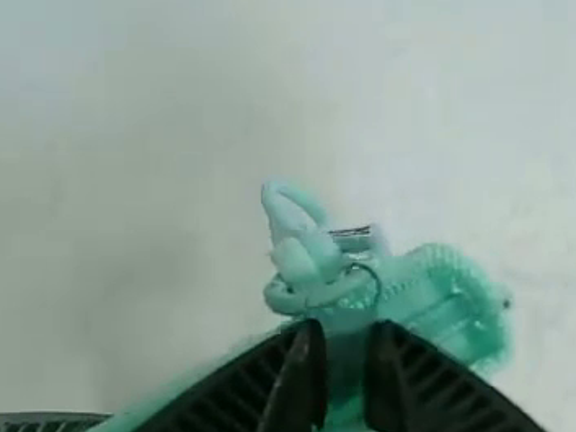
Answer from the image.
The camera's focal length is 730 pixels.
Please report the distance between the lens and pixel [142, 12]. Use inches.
14.5 inches
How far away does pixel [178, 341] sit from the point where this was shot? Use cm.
33.0 centimetres
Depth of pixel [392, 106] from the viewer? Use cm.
34.4 centimetres
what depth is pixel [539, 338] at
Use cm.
31.3 centimetres
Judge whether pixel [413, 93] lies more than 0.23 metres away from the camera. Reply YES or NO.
YES
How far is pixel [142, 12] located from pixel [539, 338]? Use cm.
24.2 centimetres
